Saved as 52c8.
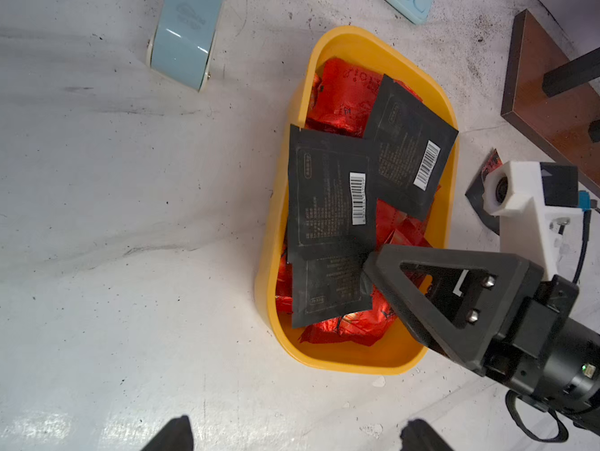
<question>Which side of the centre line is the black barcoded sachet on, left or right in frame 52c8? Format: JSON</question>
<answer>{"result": "right"}</answer>
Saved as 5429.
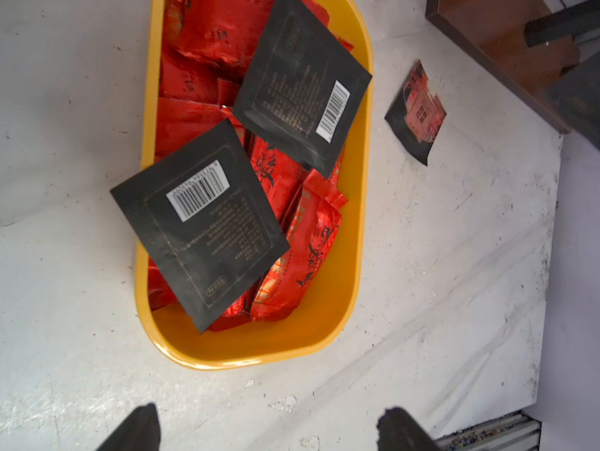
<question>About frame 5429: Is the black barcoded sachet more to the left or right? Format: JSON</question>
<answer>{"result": "left"}</answer>
